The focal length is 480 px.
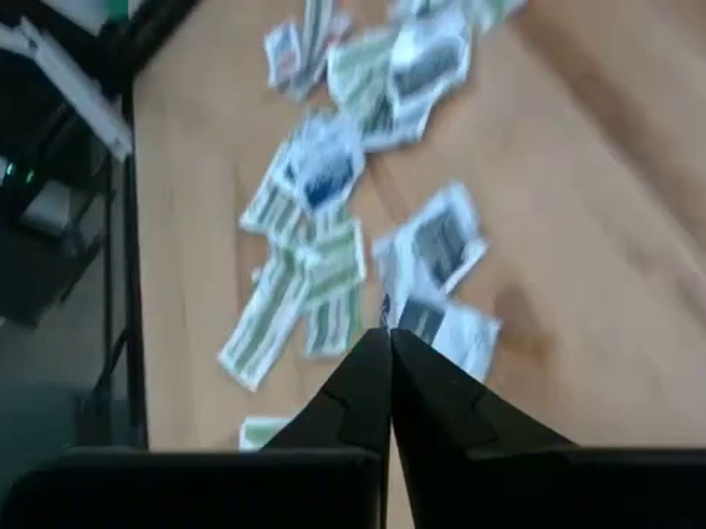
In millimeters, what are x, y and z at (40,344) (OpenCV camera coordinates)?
(-1714, 440, 2571)

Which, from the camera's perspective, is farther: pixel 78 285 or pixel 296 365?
pixel 78 285

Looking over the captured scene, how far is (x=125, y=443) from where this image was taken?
0.31 m

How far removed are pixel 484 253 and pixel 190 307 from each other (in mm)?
210

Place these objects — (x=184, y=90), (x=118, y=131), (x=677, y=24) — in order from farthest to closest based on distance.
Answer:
(x=118, y=131), (x=184, y=90), (x=677, y=24)

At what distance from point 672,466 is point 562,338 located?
154 millimetres

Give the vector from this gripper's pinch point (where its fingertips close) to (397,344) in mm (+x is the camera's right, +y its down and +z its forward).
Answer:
(-1, -3, -15)

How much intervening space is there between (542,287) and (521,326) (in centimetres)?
1.8

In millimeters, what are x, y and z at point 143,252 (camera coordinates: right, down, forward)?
(-174, -10, 392)

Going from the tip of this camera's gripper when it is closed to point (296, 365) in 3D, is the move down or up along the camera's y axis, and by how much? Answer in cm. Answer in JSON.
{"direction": "down", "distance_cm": 3.5}

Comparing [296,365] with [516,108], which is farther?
[296,365]

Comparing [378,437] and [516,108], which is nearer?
[378,437]

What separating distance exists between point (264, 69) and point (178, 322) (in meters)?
0.20

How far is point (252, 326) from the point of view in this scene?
0.27 metres

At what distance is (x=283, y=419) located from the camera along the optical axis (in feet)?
0.81

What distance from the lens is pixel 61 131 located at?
56.7cm

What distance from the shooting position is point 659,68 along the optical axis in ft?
0.61

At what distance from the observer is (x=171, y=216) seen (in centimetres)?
38.1

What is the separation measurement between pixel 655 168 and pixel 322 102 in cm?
19.3

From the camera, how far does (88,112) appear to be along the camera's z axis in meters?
0.47

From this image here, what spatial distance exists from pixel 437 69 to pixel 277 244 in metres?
0.13

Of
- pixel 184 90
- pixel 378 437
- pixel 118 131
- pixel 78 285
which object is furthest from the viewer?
pixel 78 285

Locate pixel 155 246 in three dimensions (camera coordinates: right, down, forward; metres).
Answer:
(-0.160, -0.015, 0.382)

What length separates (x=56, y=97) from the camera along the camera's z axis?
572mm

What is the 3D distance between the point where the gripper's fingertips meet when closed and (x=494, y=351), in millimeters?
97

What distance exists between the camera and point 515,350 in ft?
0.62

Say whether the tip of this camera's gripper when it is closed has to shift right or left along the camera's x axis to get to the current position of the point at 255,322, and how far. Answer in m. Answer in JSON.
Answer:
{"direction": "left", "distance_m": 0.066}
